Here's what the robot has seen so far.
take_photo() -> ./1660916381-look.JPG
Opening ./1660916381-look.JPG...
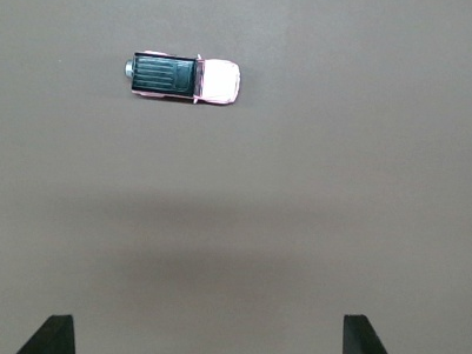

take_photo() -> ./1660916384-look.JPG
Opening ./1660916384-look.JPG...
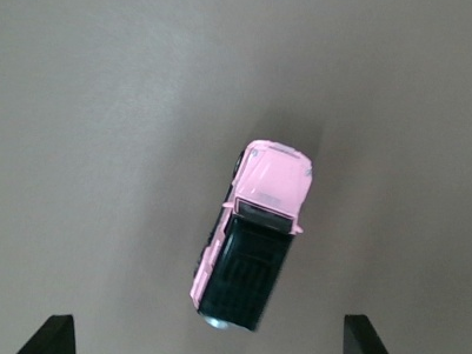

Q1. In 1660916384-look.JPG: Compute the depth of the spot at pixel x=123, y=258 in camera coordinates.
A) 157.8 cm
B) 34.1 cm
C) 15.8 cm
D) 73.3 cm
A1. B

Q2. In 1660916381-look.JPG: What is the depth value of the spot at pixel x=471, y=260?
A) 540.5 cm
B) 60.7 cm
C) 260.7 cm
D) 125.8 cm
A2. B

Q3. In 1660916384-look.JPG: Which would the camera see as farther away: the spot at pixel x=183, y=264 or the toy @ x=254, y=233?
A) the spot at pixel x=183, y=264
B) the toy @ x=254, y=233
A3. A

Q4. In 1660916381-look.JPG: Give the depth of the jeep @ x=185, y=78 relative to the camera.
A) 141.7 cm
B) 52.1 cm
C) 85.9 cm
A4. B

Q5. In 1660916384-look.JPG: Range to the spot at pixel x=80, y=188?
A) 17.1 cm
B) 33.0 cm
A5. B

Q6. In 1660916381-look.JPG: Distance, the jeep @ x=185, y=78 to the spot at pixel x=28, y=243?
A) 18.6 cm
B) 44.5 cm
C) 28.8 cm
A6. C

